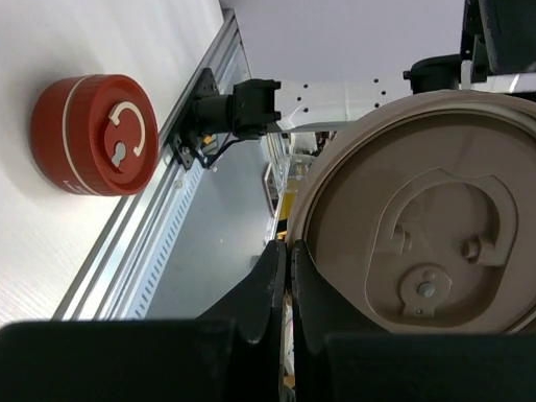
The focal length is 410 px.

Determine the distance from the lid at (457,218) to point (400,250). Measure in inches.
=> 0.9
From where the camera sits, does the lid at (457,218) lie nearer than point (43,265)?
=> Yes
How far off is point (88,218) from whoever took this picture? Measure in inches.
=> 17.2
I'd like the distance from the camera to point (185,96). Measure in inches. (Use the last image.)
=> 25.7
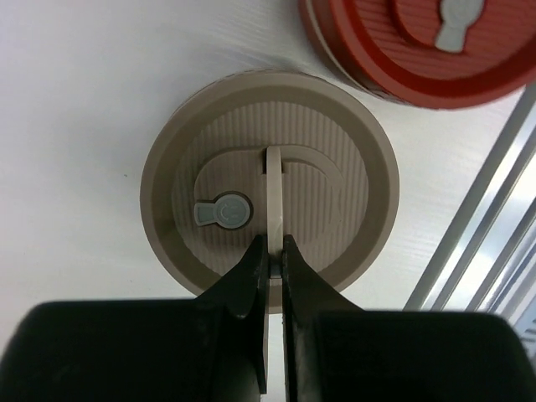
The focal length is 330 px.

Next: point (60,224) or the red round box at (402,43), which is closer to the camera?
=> red round box at (402,43)
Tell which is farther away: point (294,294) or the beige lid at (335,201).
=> beige lid at (335,201)
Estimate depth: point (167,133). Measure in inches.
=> 5.2
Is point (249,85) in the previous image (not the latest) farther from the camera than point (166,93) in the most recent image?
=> Yes
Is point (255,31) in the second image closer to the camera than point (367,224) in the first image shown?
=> No
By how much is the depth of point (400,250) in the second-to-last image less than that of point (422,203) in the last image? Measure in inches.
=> 2.8
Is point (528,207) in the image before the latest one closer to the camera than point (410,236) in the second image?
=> Yes
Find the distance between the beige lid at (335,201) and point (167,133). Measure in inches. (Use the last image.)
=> 3.0
